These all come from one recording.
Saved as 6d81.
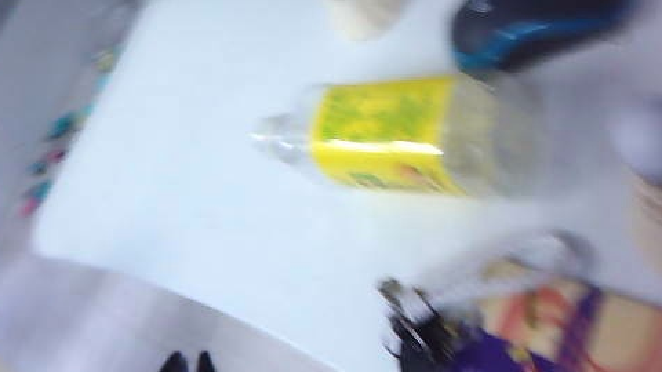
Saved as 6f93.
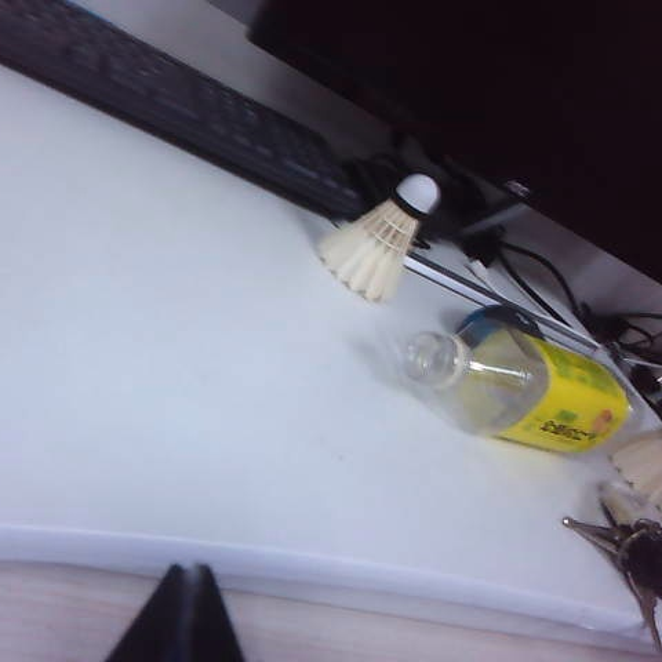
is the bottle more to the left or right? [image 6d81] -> Right
